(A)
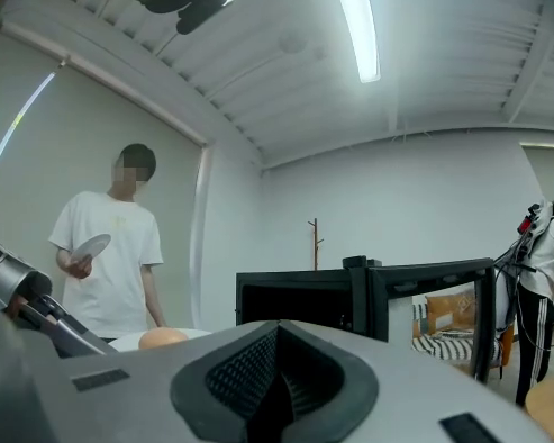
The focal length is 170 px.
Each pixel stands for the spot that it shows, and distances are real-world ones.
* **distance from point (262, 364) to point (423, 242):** 2.16 metres.
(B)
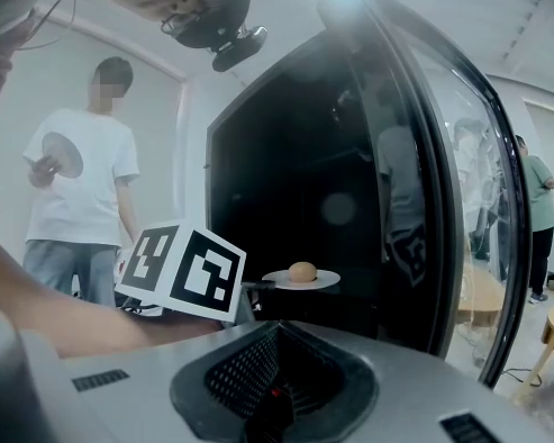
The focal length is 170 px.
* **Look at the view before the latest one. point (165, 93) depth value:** 1.27 metres.
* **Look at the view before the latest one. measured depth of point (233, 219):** 1.96 metres.
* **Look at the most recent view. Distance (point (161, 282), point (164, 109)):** 1.94 metres.
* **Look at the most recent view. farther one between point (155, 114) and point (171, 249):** Point (155, 114).
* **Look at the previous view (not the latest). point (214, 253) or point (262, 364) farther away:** Point (214, 253).
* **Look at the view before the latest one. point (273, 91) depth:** 1.69 metres.
